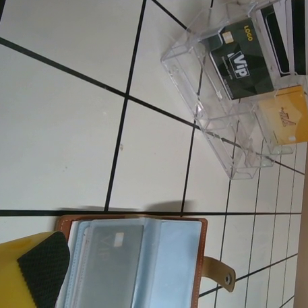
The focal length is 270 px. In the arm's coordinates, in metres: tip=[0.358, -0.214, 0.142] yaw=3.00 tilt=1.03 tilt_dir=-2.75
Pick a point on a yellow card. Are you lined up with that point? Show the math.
Yellow card: at (288, 116)
Where the gripper would land if it went straight down: (29, 200)
Gap right in the picture: about 0.266 m
Gap up in the picture: about 0.071 m
Picture right, in the arm's axes = (cos(yaw), sin(yaw)) = (cos(3.00), sin(3.00)) = (-0.990, 0.141)
Picture up, in the arm's axes = (-sin(yaw), cos(yaw)) = (-0.141, -0.990)
Move = gap right * picture right + gap up * picture up = 0.266 * (-0.990, 0.141) + 0.071 * (-0.141, -0.990) = (-0.273, -0.033) m
Target = tip + move = (0.358, -0.214) + (-0.273, -0.033) = (0.085, -0.247) m
Length of the move = sqrt((-0.273)^2 + (-0.033)^2) = 0.275 m
Lined up (within 0.02 m)? 0.275 >= 0.02, so no
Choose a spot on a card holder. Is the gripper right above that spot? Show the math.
Card holder: at (171, 254)
Where the gripper would land if it went straight down: (29, 200)
Gap right in the picture: about 0.119 m
Gap up in the picture: about -0.071 m
Picture right, in the arm's axes = (cos(yaw), sin(yaw)) = (cos(3.00), sin(3.00)) = (-0.990, 0.141)
Picture up, in the arm's axes = (-sin(yaw), cos(yaw)) = (-0.141, -0.990)
Move = gap right * picture right + gap up * picture up = 0.119 * (-0.990, 0.141) + (-0.071) * (-0.141, -0.990) = (-0.108, 0.087) m
Target = tip + move = (0.358, -0.214) + (-0.108, 0.087) = (0.250, -0.127) m
Length of the move = sqrt((-0.108)^2 + 0.087^2) = 0.139 m
Lined up (within 0.02 m)? 0.139 >= 0.02, so no
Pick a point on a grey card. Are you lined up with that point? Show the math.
Grey card: at (113, 251)
Where the gripper would land if it went straight down: (29, 200)
Gap right in the picture: about 0.056 m
Gap up in the picture: about -0.049 m
Picture right, in the arm's axes = (cos(yaw), sin(yaw)) = (cos(3.00), sin(3.00)) = (-0.990, 0.141)
Picture up, in the arm's axes = (-sin(yaw), cos(yaw)) = (-0.141, -0.990)
Move = gap right * picture right + gap up * picture up = 0.056 * (-0.990, 0.141) + (-0.049) * (-0.141, -0.990) = (-0.049, 0.056) m
Target = tip + move = (0.358, -0.214) + (-0.049, 0.056) = (0.309, -0.158) m
Length of the move = sqrt((-0.049)^2 + 0.056^2) = 0.074 m
Lined up (within 0.02 m)? 0.074 >= 0.02, so no
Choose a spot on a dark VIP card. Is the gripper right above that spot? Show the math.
Dark VIP card: at (241, 62)
Where the gripper would land if it went straight down: (29, 200)
Gap right in the picture: about 0.176 m
Gap up in the picture: about 0.120 m
Picture right, in the arm's axes = (cos(yaw), sin(yaw)) = (cos(3.00), sin(3.00)) = (-0.990, 0.141)
Picture up, in the arm's axes = (-sin(yaw), cos(yaw)) = (-0.141, -0.990)
Move = gap right * picture right + gap up * picture up = 0.176 * (-0.990, 0.141) + 0.120 * (-0.141, -0.990) = (-0.191, -0.094) m
Target = tip + move = (0.358, -0.214) + (-0.191, -0.094) = (0.167, -0.308) m
Length of the move = sqrt((-0.191)^2 + (-0.094)^2) = 0.213 m
Lined up (within 0.02 m)? 0.213 >= 0.02, so no
